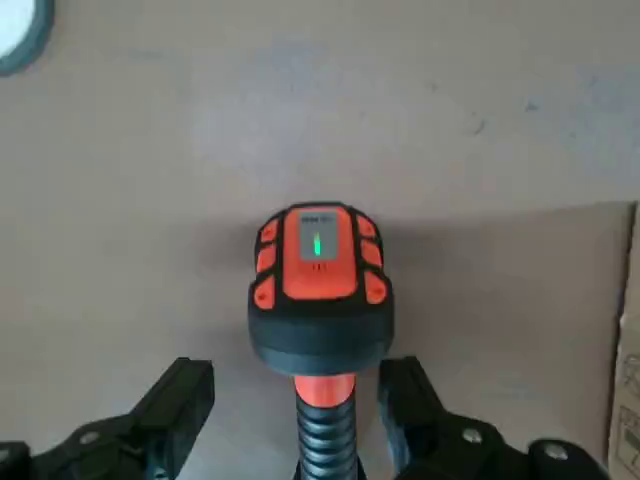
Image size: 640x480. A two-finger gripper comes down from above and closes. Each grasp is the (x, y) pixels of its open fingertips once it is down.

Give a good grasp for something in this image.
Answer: [[230, 297], [410, 300]]

